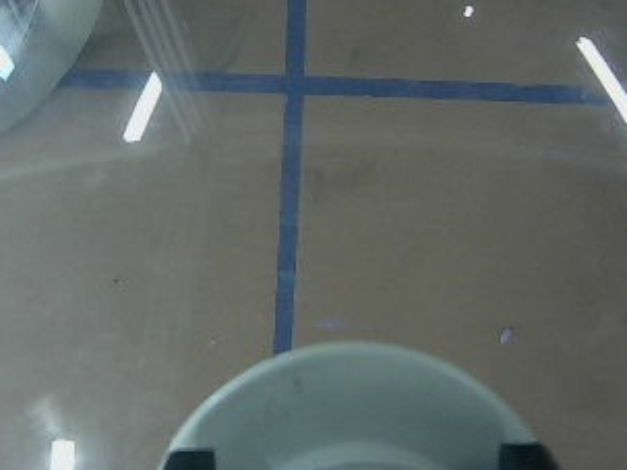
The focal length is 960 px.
**Work out how far the spot at pixel (305, 11) is from the camera's viewpoint.**
around 0.464 m

**Work out how far the spot at pixel (7, 67) is from the camera's viewpoint.**
around 0.218 m

**Work out how far the spot at pixel (466, 226) is from the camera's viewpoint.**
around 0.507 m

**Work out how far the spot at pixel (553, 96) is from the camera's viewpoint.**
around 0.485 m

**Work out how far the spot at pixel (373, 307) is from the camera's viewpoint.**
around 0.514 m

